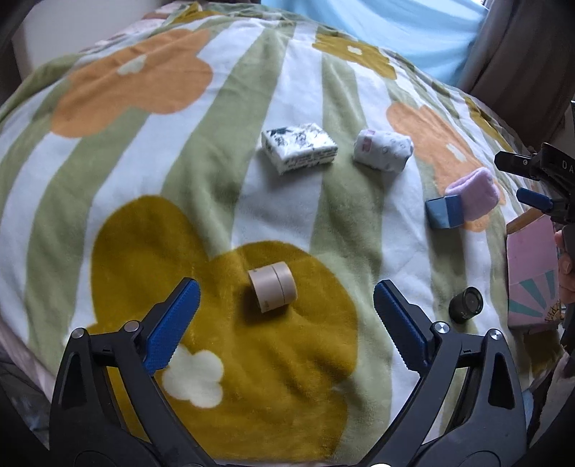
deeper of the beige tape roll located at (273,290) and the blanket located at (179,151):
The blanket.
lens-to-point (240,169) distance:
19.5 cm.
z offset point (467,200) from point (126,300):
7.0 cm.
